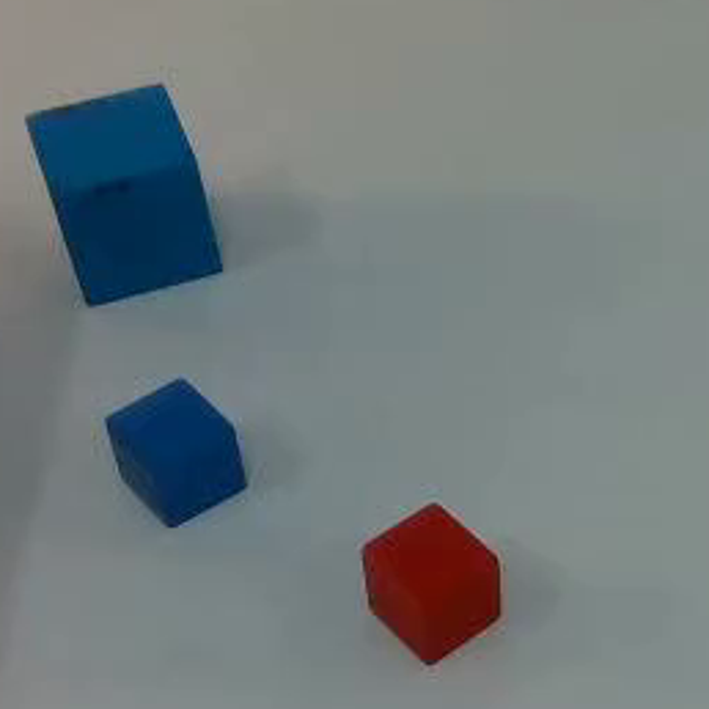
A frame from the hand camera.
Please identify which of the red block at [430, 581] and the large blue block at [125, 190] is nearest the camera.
red block
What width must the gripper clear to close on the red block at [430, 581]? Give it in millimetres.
43
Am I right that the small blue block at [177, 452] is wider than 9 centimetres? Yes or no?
No.
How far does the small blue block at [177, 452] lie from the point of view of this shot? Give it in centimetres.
51
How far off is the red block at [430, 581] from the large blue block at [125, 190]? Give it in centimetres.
20
